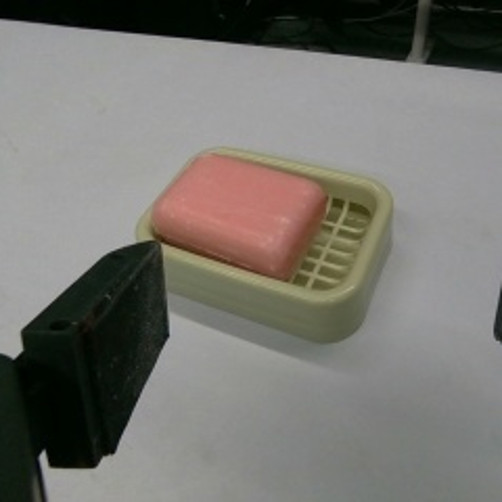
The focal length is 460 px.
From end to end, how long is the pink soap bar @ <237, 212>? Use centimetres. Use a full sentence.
The estimate for the length of the pink soap bar @ <237, 212> is 7.8 centimetres.
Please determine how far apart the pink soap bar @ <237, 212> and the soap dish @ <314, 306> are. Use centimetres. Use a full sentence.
A straight line from the pink soap bar @ <237, 212> to the soap dish @ <314, 306> would be 5.9 centimetres long.
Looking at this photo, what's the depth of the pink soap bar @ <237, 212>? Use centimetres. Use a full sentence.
The camera is separated from the pink soap bar @ <237, 212> by 21.8 centimetres.
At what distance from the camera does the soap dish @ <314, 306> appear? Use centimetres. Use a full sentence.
The soap dish @ <314, 306> has a depth from the camera of 20.0 centimetres.
